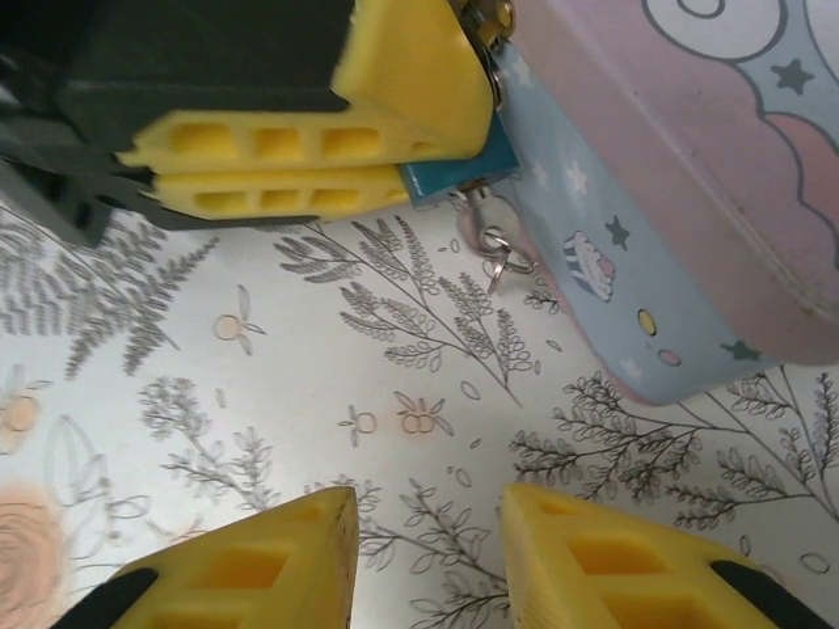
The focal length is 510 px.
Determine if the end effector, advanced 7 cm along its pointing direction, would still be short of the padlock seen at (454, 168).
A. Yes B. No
B
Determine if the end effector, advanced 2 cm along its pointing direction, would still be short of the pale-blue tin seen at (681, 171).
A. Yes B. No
B
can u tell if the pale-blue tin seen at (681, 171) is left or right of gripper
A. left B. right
B
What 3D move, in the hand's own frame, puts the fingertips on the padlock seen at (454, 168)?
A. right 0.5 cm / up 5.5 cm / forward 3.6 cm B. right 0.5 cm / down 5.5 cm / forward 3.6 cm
A
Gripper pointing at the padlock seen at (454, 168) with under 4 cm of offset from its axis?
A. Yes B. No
B
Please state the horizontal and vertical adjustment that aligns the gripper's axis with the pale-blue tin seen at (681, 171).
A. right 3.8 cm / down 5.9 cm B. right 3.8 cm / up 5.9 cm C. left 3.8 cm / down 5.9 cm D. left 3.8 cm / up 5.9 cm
B
